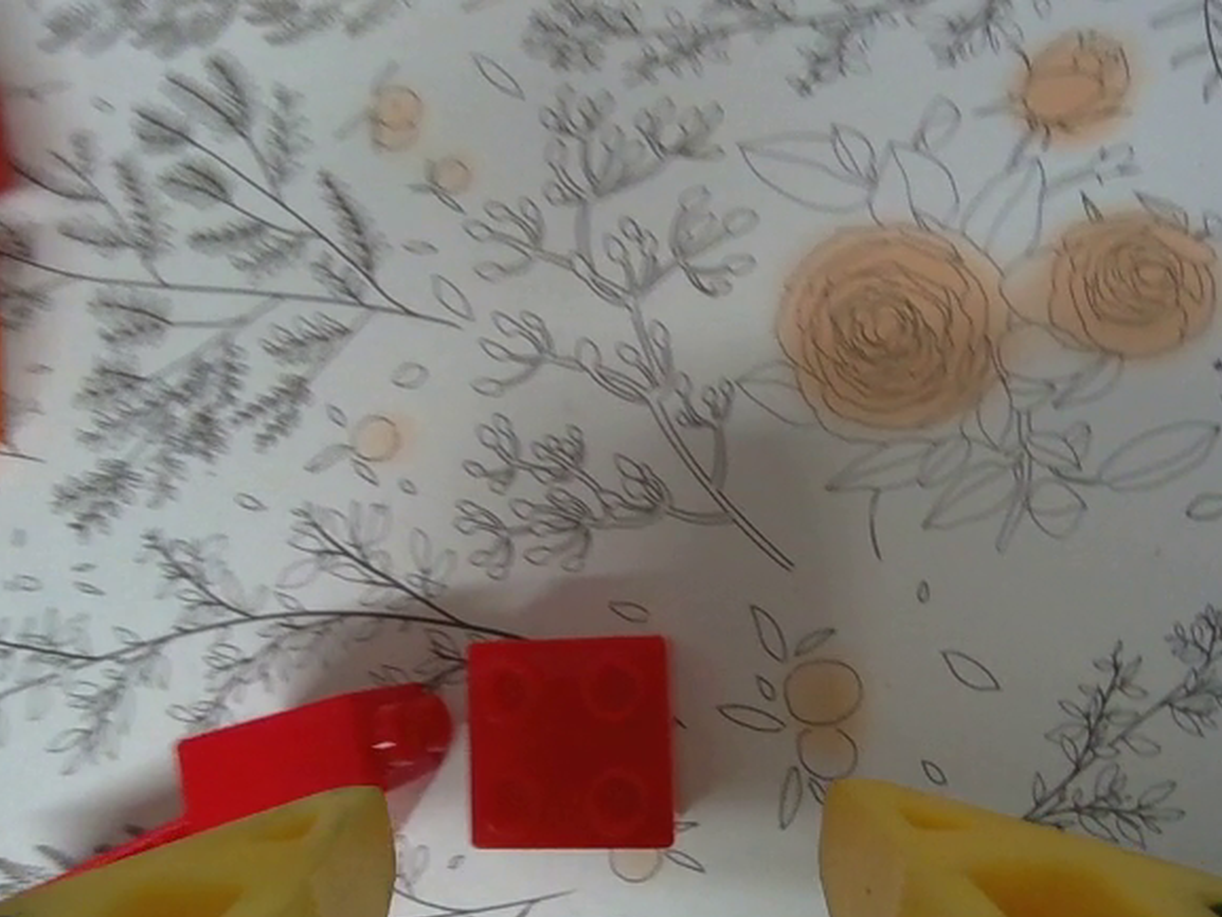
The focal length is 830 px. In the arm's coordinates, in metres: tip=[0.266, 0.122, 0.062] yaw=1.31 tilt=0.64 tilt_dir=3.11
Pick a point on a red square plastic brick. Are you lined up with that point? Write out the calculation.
Red square plastic brick: pixel (570, 740)
Spot straight below the gripper: (639, 784)
Error right in the image ≈ -0.010 m
Error up in the image ≈ 0.006 m
Image right, in the arm's axes = (cos(yaw), sin(yaw)) = (cos(1.31), sin(1.31)) = (0.258, 0.966)
Image up, in the arm's axes = (-sin(yaw), cos(yaw)) = (-0.966, 0.258)
Move = error right × image right + error up × image up = -0.010 × (0.258, 0.966) + 0.006 × (-0.966, 0.258) = (-0.008, -0.008) m
Goal = tip + move = (0.266, 0.122) + (-0.008, -0.008) = (0.258, 0.114) m
Length of the move = √((-0.008)² + (-0.008)²) = 0.011 m
Lined up (within 0.02 m)? 0.011 < 0.02, so yes
